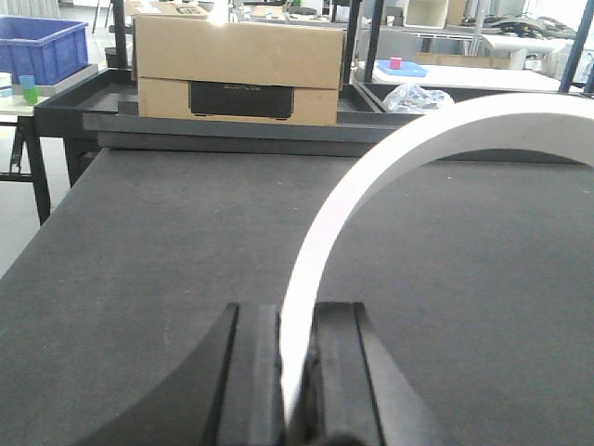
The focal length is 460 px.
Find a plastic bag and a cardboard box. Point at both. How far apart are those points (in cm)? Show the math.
Plastic bag: at (409, 98), depth ≈ 183.9 cm
Cardboard box: at (252, 72), depth ≈ 104.5 cm
Difference across the image ≈ 58.4 cm
Depth difference = 183.9 - 104.5 = 79.4 cm
Straight-line distance = √(difference across the image² + depth difference²) = √(58.4² + 79.4²) = 98.6 cm
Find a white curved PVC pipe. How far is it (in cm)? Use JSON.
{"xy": [553, 124], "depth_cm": 14.7}
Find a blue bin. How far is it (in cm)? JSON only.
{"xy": [46, 48], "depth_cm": 155.3}
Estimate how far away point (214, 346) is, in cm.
8.7
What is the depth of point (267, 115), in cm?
108.9
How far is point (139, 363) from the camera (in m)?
0.505
